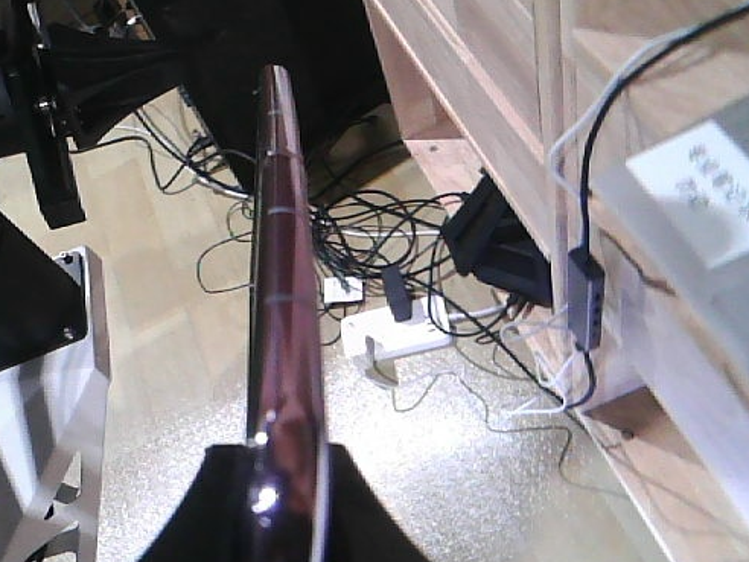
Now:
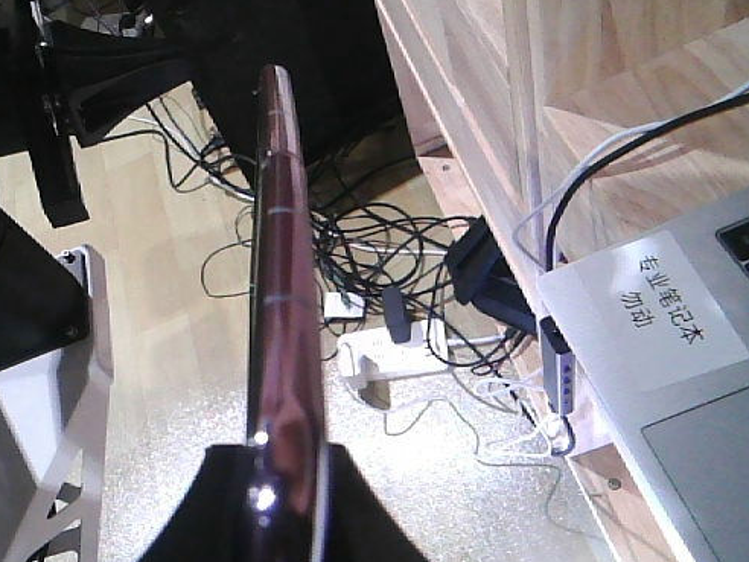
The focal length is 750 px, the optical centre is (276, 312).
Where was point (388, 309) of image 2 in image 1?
[389, 288]
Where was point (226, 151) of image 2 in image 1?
[211, 150]
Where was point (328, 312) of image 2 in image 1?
[327, 298]
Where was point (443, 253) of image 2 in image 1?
[436, 232]
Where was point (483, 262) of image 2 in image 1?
[482, 231]
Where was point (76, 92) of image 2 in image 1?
moved
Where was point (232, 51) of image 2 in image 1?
[217, 45]
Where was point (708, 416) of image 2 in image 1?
out of view
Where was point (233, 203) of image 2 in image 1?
[223, 200]
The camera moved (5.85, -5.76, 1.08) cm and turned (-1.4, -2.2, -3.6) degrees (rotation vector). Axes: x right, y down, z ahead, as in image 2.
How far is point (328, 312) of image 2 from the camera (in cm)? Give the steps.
In image 1: (327, 298)
Lens distortion: small
Corrected for the turn = (327, 298) rotated by (1.4, 2.2, 3.6) degrees = (357, 284)
Shift in x = 357 - 328 = 29 px
Pixels from centre = 357 - 276 = 81 px
Depth = (focal length * move right - pixels from centre * move ahead) / shift = (750 * 5.85 - 81 * 1.08) / 29 = (4387.5 - 87.48) / 29 = 4300.02 / 29 = 148.3 cm
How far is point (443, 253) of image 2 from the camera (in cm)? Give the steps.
In image 1: (436, 232)
Lens distortion: small
Corrected for the turn = (436, 232) rotated by (1.4, 2.2, 3.6) degrees = (472, 224)
Shift in x = 472 - 443 = 29 px
Pixels from centre = 472 - 276 = 196 px
Depth = (focal length * move right - pixels from centre * move ahead) / shift = (750 * 5.85 - 196 * 1.08) / 29 = (4387.5 - 211.68) / 29 = 4175.82 / 29 = 144.0 cm
